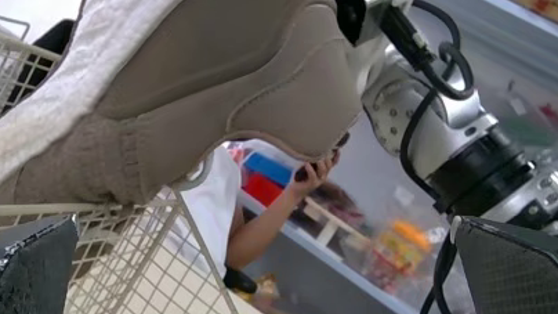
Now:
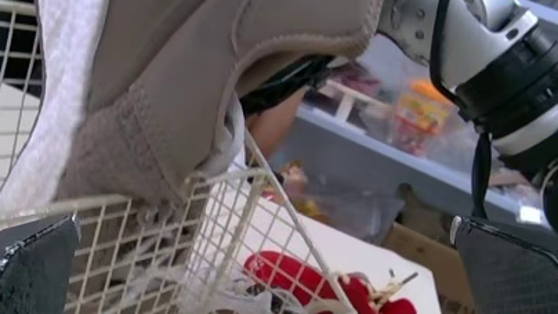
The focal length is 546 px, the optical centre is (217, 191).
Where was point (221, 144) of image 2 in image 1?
moved
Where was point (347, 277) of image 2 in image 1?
out of view
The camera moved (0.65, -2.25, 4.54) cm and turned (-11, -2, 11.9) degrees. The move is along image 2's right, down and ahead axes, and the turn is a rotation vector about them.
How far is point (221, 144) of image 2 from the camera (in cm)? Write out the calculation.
Same point in image 1: it moved, so can't triangulate
Estimated depth ≈ 20.9 cm
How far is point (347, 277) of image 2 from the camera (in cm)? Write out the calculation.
Same point in image 1: out of view, so can't triangulate
Estimated depth ≈ 48.2 cm
